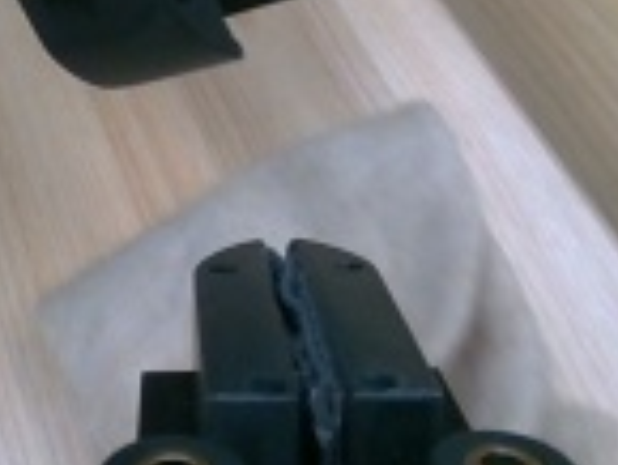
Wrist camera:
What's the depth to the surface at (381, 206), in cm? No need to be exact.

20 centimeters

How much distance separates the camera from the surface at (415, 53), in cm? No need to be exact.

22 centimeters

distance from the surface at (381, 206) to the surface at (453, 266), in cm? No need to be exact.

2 centimeters

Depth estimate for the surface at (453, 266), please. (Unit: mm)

190 millimeters

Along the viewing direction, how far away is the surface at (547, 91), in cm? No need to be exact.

21 centimeters

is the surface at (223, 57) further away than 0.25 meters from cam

no

